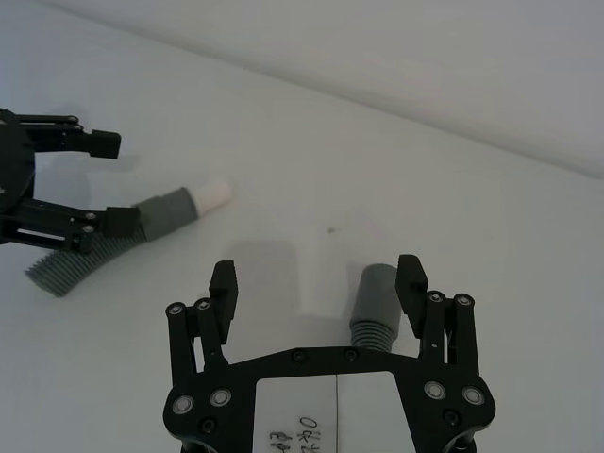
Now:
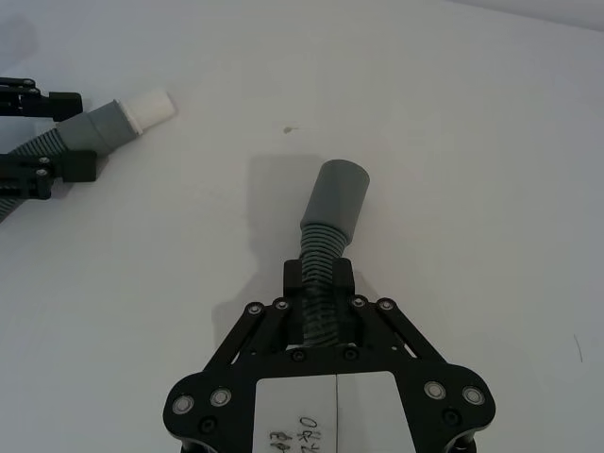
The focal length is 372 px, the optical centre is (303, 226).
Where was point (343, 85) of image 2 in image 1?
[380, 197]
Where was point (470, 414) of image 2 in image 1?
on the gripper
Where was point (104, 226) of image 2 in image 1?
[157, 298]
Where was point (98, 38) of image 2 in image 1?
[169, 130]
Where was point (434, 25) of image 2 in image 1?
[455, 157]
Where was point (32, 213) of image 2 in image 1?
[89, 278]
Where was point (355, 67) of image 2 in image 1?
[390, 183]
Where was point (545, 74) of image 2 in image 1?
[548, 208]
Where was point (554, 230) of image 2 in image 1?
[566, 347]
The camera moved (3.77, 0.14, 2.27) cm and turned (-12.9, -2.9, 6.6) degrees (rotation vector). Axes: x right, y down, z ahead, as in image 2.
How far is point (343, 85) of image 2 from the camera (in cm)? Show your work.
In image 1: (380, 197)
Lens distortion: small
With the camera's turn undone = (380, 197) rotated by (12.9, 2.9, -6.6) degrees = (395, 98)
Parallax in x = 395 - 343 = 52 px
Pixels from centre = 395 - 303 = 92 px
Depth = (focal length × move right - pixels from centre × move ahead) / parallax = (372 × 3.77 - 92 × 2.27) / 52 = (1402.44 - 208.84) / 52 = 1193.6 / 52 = 23.0 cm
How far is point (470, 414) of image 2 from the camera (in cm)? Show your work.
In image 1: it moves with the camera, so can't triangulate
Depth by eye ≈ 9.6 cm
